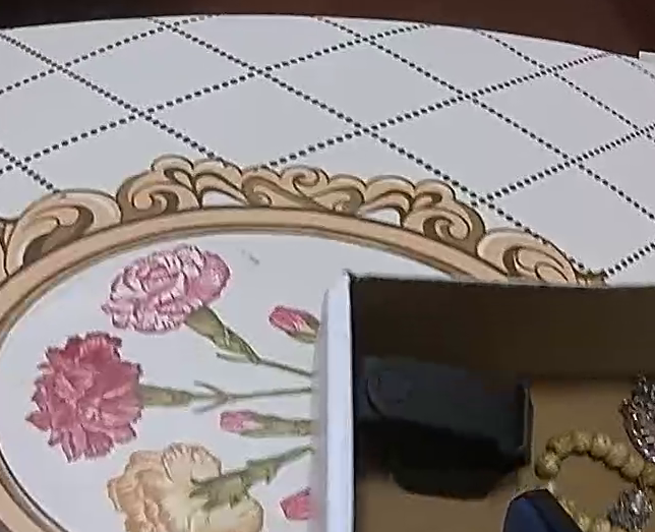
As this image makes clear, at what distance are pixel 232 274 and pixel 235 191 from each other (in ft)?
0.13

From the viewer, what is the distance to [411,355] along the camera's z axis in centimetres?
19.9

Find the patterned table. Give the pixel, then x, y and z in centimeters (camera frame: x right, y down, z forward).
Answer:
(239, 111), at (-4.1, -7.4, 29.0)

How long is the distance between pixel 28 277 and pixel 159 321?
6.0 centimetres

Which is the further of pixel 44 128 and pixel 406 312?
pixel 44 128

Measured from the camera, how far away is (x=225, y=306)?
0.775 ft

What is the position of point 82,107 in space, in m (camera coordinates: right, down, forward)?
(-0.118, -0.080, 0.284)

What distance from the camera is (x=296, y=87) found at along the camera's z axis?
0.30 m

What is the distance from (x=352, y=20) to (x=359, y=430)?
24.4 cm

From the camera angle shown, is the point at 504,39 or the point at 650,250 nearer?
the point at 650,250

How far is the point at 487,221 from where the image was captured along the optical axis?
271 mm

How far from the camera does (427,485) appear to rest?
20.3 cm

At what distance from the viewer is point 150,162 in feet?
0.88

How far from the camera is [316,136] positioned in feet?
0.94

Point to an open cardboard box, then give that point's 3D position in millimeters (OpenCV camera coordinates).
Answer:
[330, 487], at (1, 51, 137)

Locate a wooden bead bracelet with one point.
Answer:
(574, 447)

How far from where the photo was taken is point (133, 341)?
22.5 cm

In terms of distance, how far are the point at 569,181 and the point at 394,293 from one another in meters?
0.16

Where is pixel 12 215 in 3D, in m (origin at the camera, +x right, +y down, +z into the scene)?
(-0.137, -0.024, 0.249)

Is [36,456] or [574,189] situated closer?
[36,456]
